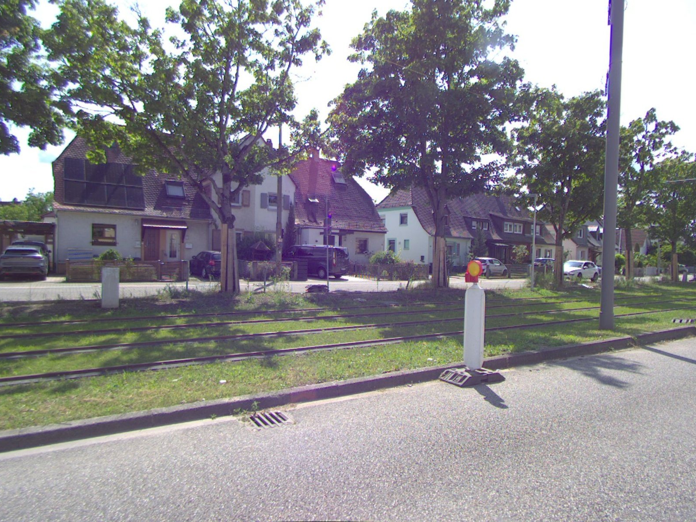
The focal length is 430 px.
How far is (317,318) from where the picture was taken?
10.3 metres

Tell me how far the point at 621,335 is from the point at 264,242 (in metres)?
20.2

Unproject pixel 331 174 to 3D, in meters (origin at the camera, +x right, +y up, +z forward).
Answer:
(-1.48, 7.06, 36.37)

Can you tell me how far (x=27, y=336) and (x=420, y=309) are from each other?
9564 millimetres

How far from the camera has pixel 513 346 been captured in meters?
7.11

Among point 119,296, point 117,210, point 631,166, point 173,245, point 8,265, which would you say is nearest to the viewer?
point 119,296

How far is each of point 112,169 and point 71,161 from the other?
7.20 ft

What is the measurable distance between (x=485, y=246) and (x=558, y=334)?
34409mm

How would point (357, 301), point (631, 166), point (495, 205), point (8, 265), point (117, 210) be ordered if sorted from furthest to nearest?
point (495, 205) → point (631, 166) → point (117, 210) → point (8, 265) → point (357, 301)

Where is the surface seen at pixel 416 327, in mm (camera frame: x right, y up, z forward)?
(1487, -1407, 9469)

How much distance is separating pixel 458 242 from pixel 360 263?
1656 centimetres

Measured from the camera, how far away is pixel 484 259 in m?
36.8

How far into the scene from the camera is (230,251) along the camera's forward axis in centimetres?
1469

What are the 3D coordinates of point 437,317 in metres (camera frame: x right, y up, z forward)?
(2.28, -1.40, 11.15)

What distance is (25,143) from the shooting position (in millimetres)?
14214

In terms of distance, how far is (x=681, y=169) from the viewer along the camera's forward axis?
35.5m

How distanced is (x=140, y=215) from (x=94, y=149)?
1130 cm

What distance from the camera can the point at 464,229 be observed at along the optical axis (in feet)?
141

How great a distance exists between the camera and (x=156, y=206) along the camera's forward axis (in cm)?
2587

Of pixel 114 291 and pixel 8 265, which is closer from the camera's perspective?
pixel 114 291

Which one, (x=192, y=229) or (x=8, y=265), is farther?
(x=192, y=229)

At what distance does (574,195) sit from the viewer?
25754 mm

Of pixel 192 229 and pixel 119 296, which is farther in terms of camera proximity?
pixel 192 229
